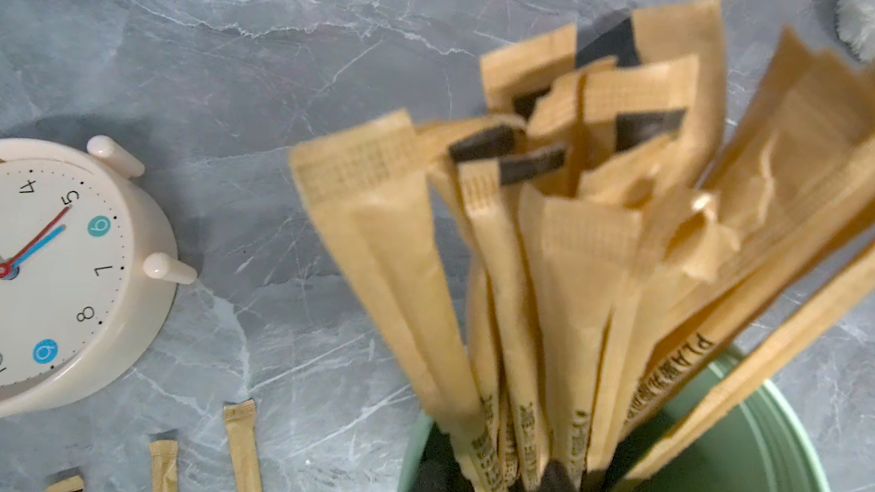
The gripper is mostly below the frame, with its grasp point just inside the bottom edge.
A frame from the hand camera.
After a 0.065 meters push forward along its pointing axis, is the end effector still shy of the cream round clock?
yes
